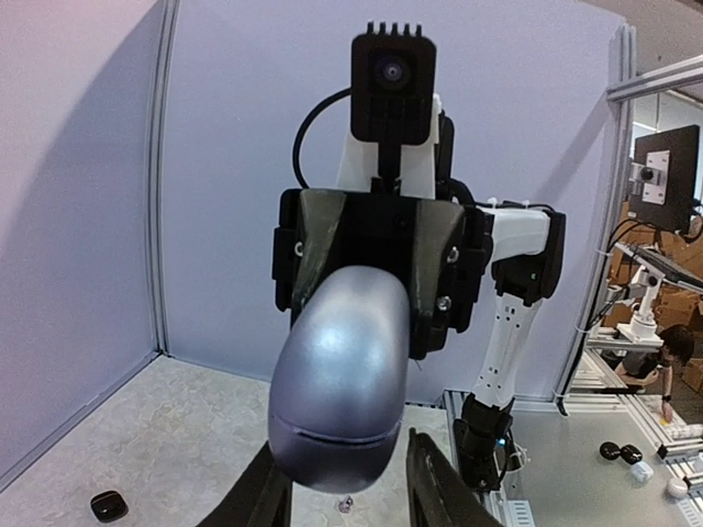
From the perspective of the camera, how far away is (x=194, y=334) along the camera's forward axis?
891 mm

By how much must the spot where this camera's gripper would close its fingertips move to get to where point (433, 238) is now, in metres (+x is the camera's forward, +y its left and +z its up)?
(0.042, -0.031, 0.060)

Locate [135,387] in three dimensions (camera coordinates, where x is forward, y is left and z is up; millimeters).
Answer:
(702, 470, -282)

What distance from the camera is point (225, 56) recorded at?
2.348 ft

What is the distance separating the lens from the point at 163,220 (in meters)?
0.83

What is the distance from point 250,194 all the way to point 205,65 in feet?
1.06

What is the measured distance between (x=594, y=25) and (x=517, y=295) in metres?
0.63

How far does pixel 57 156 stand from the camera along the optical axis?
19.73 inches

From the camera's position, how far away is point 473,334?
31.19 inches

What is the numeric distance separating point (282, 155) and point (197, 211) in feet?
0.81

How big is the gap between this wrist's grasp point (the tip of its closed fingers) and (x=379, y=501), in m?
0.53

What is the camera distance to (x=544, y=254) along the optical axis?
1.486ft

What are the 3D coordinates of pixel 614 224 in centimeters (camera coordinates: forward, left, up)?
(65.9, -56.9, 7.4)

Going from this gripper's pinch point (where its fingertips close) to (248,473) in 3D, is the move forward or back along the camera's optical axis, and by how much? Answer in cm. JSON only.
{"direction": "back", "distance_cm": 2.1}

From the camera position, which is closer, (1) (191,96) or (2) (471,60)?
(2) (471,60)

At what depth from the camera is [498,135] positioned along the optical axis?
0.67 metres

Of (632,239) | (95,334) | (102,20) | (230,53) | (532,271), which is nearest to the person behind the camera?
(532,271)

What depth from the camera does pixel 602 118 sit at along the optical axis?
62.4 cm

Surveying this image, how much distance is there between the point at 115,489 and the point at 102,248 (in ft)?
1.55

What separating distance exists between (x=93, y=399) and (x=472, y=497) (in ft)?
2.78

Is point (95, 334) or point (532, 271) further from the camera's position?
point (95, 334)

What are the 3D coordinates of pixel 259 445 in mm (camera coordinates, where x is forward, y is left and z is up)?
(607, 160, -337)

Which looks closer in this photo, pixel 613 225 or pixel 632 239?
pixel 613 225

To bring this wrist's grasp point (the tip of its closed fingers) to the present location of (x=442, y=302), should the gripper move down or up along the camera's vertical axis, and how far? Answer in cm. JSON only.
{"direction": "up", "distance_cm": 3.4}

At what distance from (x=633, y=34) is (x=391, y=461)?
997mm

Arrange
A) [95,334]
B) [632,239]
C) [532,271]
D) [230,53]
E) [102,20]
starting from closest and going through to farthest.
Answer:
[532,271], [102,20], [95,334], [230,53], [632,239]

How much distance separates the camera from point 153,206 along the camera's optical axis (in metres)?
0.81
